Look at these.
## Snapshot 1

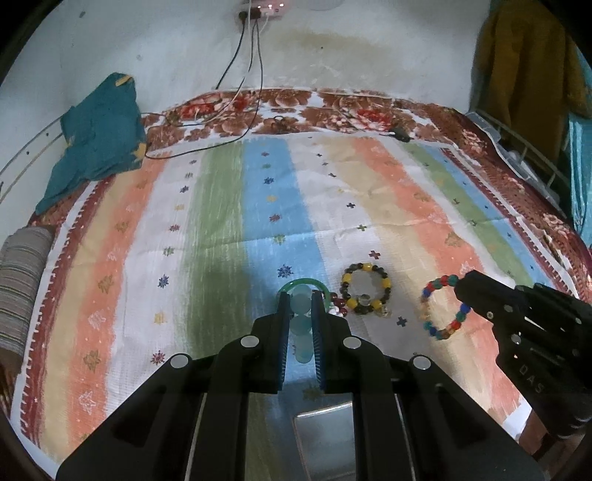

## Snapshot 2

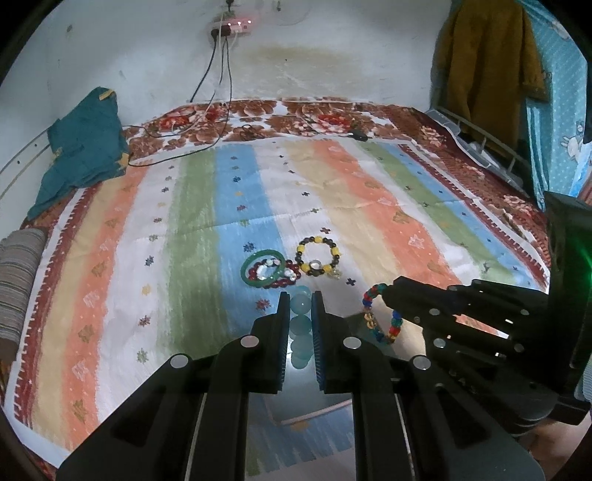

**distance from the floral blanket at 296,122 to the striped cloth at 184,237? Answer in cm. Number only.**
66.4

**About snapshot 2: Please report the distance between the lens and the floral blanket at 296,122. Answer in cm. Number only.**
81.2

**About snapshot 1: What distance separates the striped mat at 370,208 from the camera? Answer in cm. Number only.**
42.3

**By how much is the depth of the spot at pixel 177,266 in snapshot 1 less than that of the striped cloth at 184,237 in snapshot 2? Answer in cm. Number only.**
7.4

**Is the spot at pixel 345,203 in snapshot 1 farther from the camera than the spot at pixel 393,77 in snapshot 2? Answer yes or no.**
No.

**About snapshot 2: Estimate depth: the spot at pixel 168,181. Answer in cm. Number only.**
50.8

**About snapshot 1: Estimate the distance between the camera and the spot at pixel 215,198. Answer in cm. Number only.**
42.3

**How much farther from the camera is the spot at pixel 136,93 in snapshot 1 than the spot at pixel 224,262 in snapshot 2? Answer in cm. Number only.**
25.1

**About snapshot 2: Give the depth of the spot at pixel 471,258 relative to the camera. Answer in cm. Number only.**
40.7

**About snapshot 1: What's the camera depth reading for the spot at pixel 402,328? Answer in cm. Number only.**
27.0

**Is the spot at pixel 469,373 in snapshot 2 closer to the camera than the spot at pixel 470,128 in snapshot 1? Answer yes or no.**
Yes.

